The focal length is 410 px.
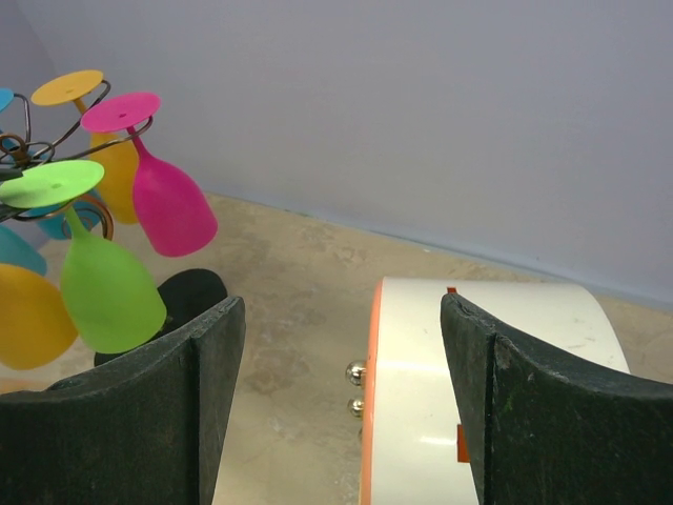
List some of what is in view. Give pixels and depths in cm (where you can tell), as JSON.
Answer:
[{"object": "pink glass", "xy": [169, 205]}, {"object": "rack", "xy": [195, 287], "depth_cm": 65.9}]

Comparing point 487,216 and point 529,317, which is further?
point 487,216

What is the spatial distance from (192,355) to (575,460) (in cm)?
8.2

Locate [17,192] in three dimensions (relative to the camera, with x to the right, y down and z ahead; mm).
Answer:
(-251, -51, 313)

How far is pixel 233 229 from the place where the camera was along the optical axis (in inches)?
30.27

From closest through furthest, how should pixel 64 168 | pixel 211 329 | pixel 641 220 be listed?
pixel 211 329, pixel 64 168, pixel 641 220

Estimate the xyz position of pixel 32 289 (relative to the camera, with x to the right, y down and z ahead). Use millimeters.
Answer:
(-292, 30, 382)

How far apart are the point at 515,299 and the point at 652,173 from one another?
30.7cm

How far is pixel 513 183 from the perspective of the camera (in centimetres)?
56.0

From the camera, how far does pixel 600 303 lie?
57.8cm

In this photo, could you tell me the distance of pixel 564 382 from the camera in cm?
6.9

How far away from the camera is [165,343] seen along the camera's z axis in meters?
0.101

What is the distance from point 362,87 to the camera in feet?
1.832

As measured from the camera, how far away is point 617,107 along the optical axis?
17.41 inches

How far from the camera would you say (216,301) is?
63.7 centimetres

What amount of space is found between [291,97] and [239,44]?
0.103 m

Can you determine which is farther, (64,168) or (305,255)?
(305,255)
